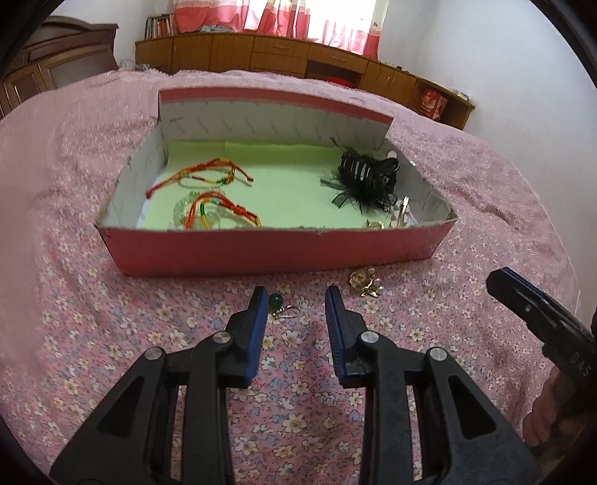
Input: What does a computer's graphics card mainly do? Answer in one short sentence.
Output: It processes and produces the images shown on the screen.
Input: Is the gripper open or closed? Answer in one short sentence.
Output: The gripper is open.
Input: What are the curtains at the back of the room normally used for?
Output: Covering a window
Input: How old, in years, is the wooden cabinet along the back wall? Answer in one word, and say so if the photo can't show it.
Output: Unknown
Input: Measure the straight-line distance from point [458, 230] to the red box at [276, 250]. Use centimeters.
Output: Around 23.1 cm
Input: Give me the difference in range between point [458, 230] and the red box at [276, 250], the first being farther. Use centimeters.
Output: Around 9.6 cm
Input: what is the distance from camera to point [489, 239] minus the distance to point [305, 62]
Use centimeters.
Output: Around -141.5 cm
